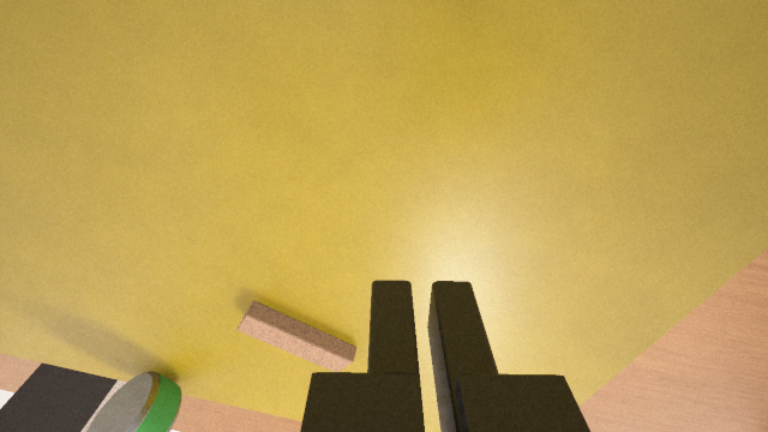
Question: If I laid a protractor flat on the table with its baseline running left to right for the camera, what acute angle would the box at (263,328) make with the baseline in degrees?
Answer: 30

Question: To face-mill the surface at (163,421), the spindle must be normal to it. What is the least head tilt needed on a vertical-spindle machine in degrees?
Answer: 88

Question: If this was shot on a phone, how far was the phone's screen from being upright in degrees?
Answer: 47

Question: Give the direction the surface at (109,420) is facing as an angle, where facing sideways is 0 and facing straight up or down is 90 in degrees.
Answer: 0

